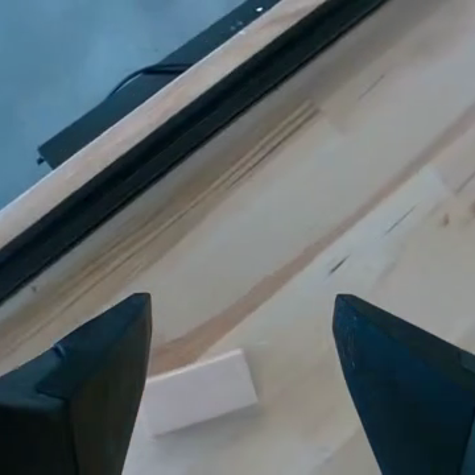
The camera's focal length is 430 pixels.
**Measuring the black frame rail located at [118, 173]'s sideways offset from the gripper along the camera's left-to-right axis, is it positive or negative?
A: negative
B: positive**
A

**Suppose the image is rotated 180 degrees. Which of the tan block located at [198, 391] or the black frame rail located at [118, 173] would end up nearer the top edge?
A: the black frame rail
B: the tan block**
B

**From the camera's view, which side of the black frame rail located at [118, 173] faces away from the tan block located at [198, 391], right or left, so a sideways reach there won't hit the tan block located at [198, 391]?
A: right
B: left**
B

